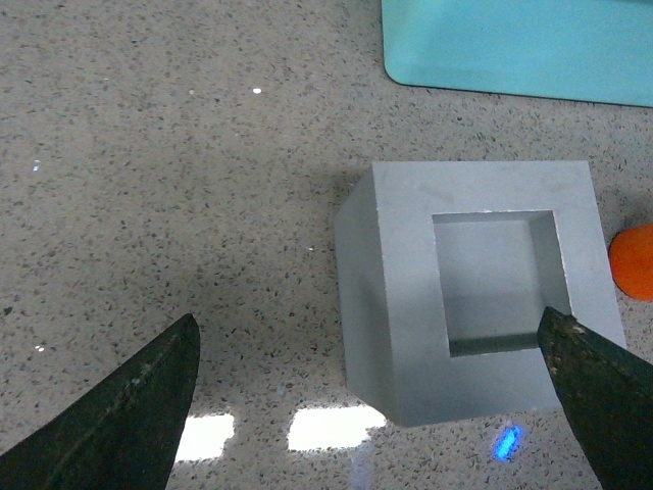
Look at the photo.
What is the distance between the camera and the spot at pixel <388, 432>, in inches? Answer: About 8.1 inches.
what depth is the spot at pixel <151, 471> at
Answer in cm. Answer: About 7.9 centimeters.
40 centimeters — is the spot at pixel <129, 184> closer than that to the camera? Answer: Yes.
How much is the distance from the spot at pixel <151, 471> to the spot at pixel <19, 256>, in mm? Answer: About 164 millimeters.
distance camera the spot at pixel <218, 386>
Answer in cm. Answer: About 19.5 centimeters.
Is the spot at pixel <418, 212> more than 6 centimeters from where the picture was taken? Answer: Yes.
